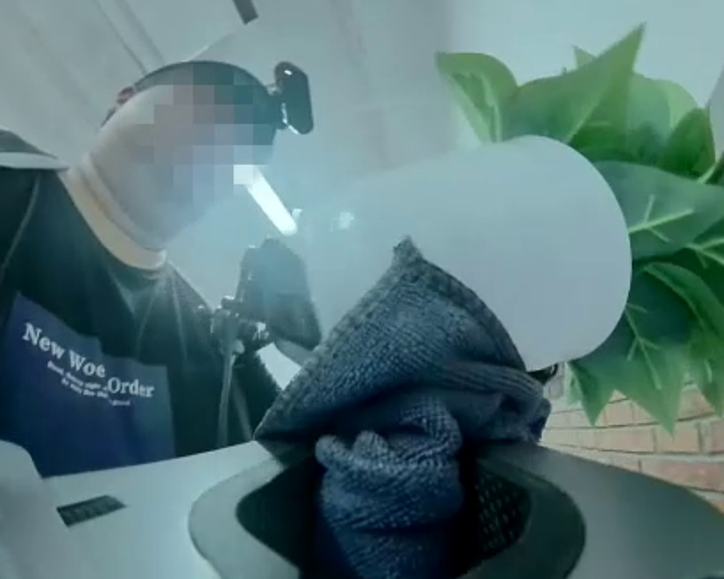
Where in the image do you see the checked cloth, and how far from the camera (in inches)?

no checked cloth visible

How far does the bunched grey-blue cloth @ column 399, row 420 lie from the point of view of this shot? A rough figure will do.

3 inches

